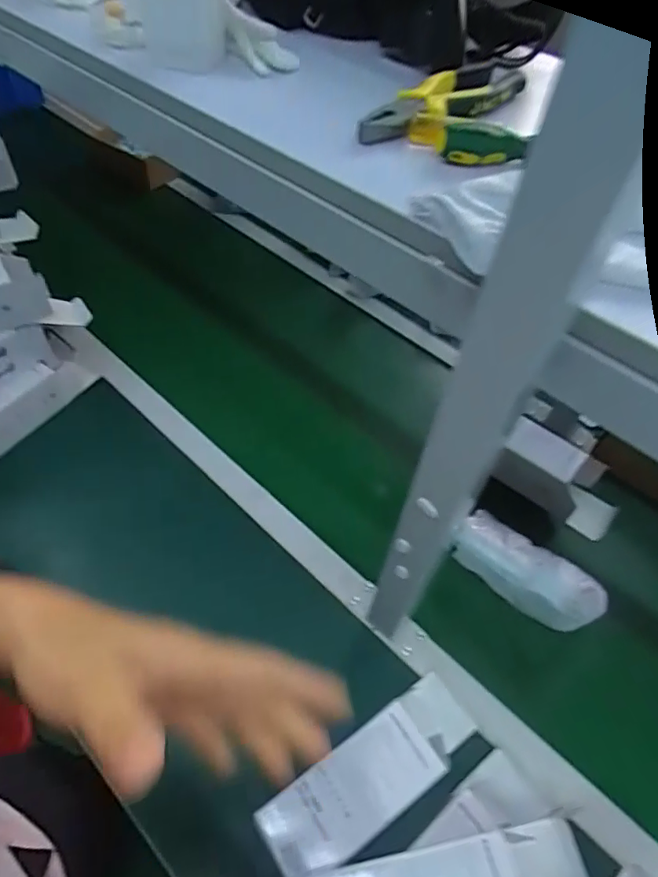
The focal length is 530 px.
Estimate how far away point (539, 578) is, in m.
0.622
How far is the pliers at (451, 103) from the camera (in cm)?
41.7
